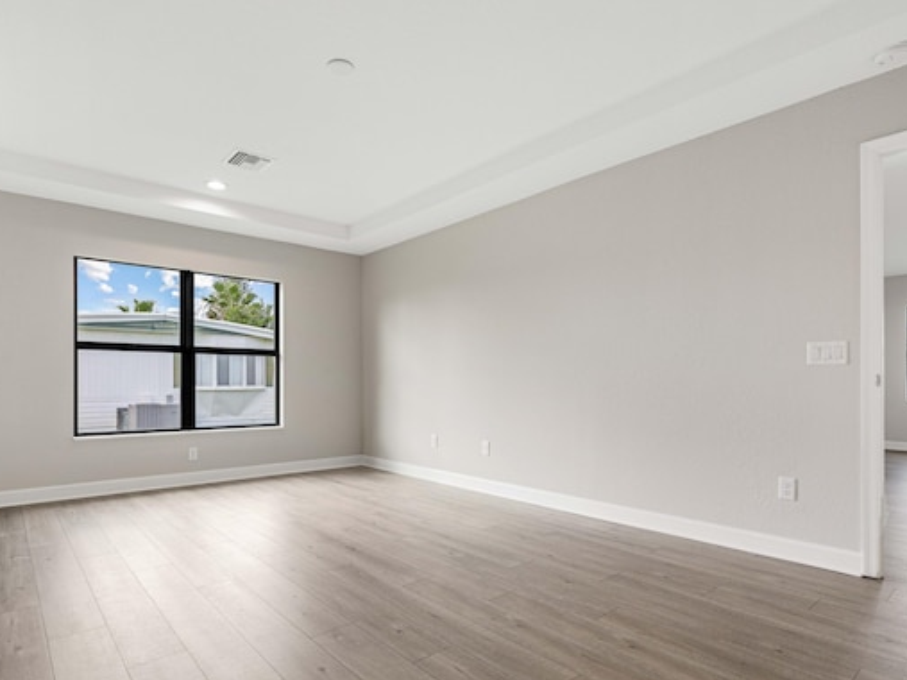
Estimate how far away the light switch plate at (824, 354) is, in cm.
276.0
